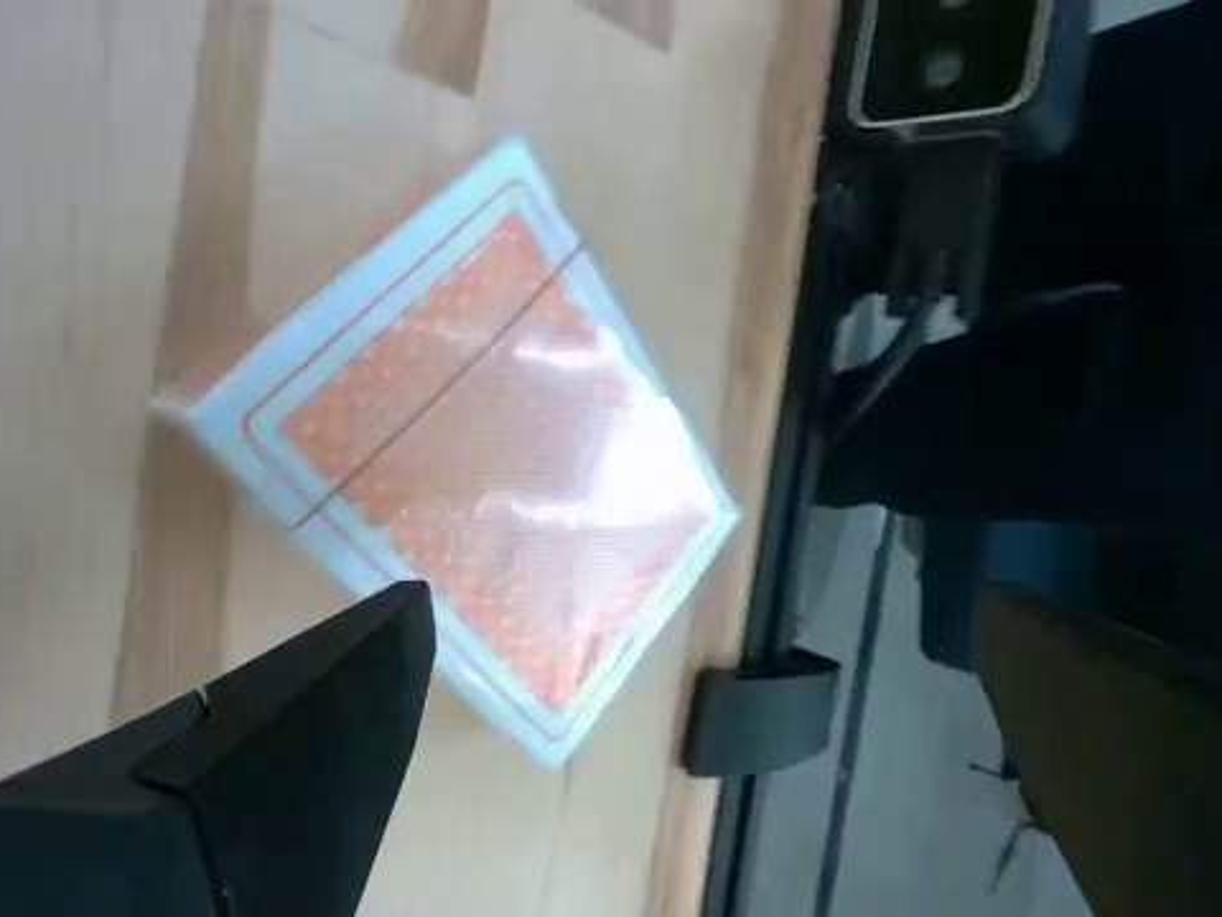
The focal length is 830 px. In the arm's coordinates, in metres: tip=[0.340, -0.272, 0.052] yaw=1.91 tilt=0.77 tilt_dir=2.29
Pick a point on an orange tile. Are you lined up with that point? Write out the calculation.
Orange tile: at (467, 447)
Where the gripper would land if it went straight down: (517, 558)
Offset right in the picture ~ -0.009 m
Offset up in the picture ~ 0.020 m
Picture right, in the arm's axes = (cos(yaw), sin(yaw)) = (cos(1.91), sin(1.91)) = (-0.333, 0.943)
Picture up, in the arm's axes = (-sin(yaw), cos(yaw)) = (-0.943, -0.333)
Move = offset right * picture right + offset up * picture up = -0.009 * (-0.333, 0.943) + 0.020 * (-0.943, -0.333) = (-0.016, -0.015) m
New position = tip + move = (0.340, -0.272) + (-0.016, -0.015) = (0.324, -0.287) m
Distance to move = sqrt((-0.016)**2 + (-0.015)**2) = 0.022 m
Lined up (within 0.02 m)? 0.022 >= 0.02, so no
